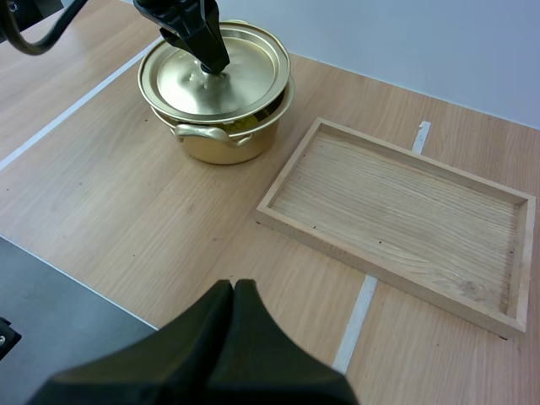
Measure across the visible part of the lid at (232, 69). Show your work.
True span ≈ 16.4 cm
Opposite edges: (145, 97), (286, 53)
Span in pixels = sqrt((286 - 145)^2 + (97 - 53)^2) = 148 px
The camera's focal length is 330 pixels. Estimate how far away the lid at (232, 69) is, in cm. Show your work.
Depth = focal length * true span / span in pixels = 330 * 16.4 / 148 = 36.6 cm
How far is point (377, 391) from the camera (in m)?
0.271
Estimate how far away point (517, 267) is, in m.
0.316
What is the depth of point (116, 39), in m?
0.551
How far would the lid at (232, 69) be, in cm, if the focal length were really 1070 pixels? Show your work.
Depth = focal length * true span / span in pixels = 1070 * 16.4 / 148 = 118.6 cm
